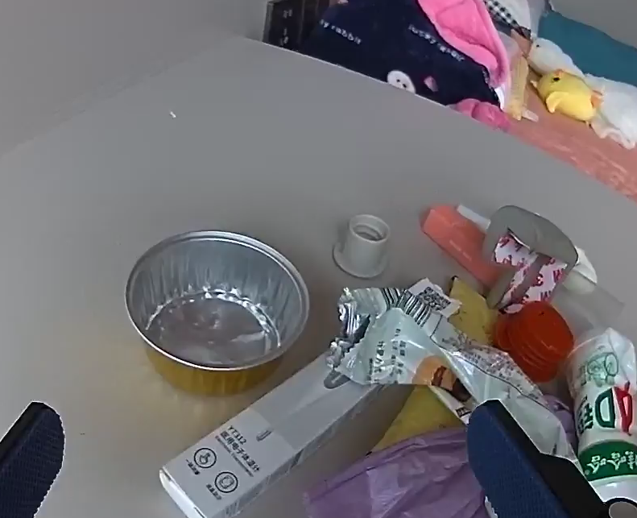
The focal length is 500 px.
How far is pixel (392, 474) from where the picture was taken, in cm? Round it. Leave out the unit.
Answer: 18
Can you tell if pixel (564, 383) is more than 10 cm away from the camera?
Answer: Yes
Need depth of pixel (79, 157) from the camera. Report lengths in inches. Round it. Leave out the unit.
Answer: 13
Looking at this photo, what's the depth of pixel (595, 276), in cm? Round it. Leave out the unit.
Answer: 31
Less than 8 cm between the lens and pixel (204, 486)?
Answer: No
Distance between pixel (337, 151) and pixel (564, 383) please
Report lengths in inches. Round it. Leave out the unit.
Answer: 9
